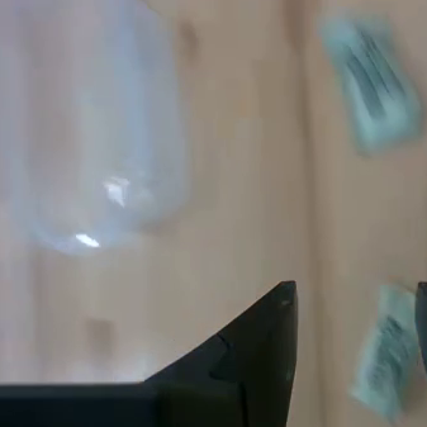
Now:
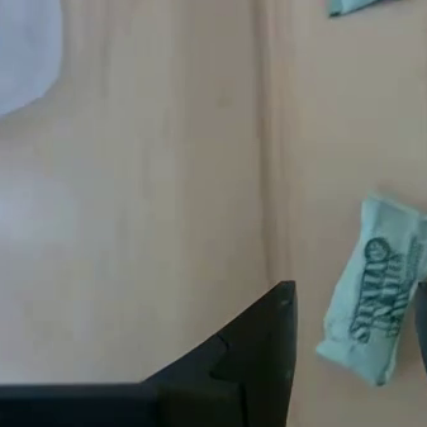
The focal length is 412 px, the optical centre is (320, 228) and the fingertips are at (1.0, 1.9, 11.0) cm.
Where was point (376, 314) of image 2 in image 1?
[387, 370]
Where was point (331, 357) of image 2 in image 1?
[357, 398]
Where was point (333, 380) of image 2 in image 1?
[360, 414]
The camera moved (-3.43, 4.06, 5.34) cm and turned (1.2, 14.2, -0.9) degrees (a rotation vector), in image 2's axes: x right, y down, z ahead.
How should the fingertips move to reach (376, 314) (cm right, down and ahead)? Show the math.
Same point in image 1: (387, 370)
Lens distortion: small
Corrected for the turn = (387, 370) rotated by (-1.2, -14.2, 0.9) degrees = (282, 379)
Parallax in x = 282 − 376 = -94 px
Pixels from centre = 282 − 320 = -38 px
Depth = (focal length × move right − pixels from centre × move ahead) ÷ parallax = (412 × (-3.43) − (-38) × 5.34) ÷ (-94) = (-1413.16 − (-202.92)) ÷ (-94) = -1210.24 ÷ (-94) = 12.9 cm
Right of the camera = (x − centre x) × depth ÷ focal length = (376 − 320) × 12.9 ÷ 412 = 1.8 cm
Down from the camera = (y − centre y) × depth ÷ focal length = (314 − 228) × 12.9 ÷ 412 = 2.7 cm
Offset = (right, down, depth) − fingertips = (1.8, 2.7, 12.9) − (1.0, 1.9, 11.0) = (0.8, 0.8, 1.9) cm
If I closed now, would that point be between the fingertips? no
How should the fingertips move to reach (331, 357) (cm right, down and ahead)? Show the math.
Same point in image 1: (357, 398)
Lens distortion: small
Corrected for the turn = (357, 398) rotated by (-1.2, -14.2, 0.9) degrees = (251, 410)
Parallax in x = 251 − 331 = -80 px
Pixels from centre = 251 − 320 = -69 px
Depth = (focal length × move right − pixels from centre × move ahead) ÷ parallax = (412 × (-3.43) − (-69) × 5.34) ÷ (-80) = (-1413.16 − (-368.46)) ÷ (-80) = -1044.7 ÷ (-80) = 13.1 cm
Right of the camera = (x − centre x) × depth ÷ focal length = (331 − 320) × 13.1 ÷ 412 = 0.3 cm
Down from the camera = (y − centre y) × depth ÷ focal length = (357 − 228) × 13.1 ÷ 412 = 4.1 cm
Offset = (right, down, depth) − fingertips = (0.3, 4.1, 13.1) − (1.0, 1.9, 11.0) = (-0.7, 2.2, 2.1) cm
If I closed now, would that point be between the fingertips? no
